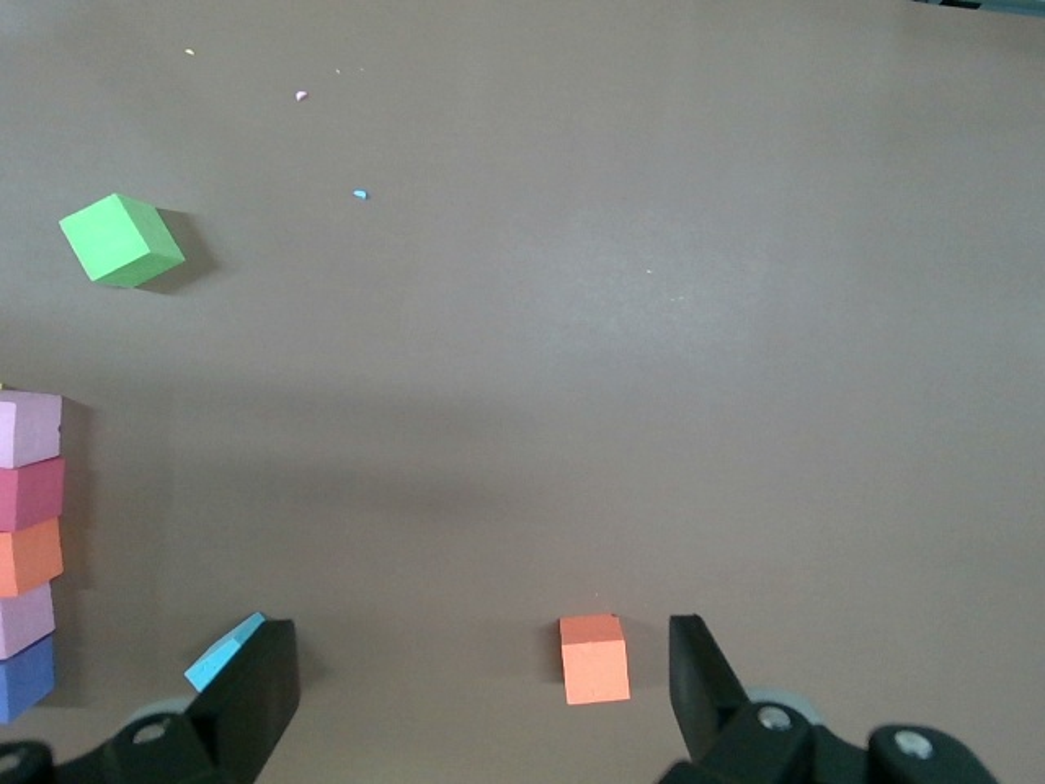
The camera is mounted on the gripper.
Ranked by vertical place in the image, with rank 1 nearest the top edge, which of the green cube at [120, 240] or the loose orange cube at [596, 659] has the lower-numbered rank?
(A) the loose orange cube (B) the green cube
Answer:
B
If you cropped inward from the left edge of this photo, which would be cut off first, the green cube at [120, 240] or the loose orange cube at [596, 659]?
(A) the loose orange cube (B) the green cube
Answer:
B
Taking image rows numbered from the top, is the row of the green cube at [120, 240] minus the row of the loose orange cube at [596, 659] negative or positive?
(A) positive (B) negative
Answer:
B
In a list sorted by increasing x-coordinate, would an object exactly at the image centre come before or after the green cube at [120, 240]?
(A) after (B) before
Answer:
A
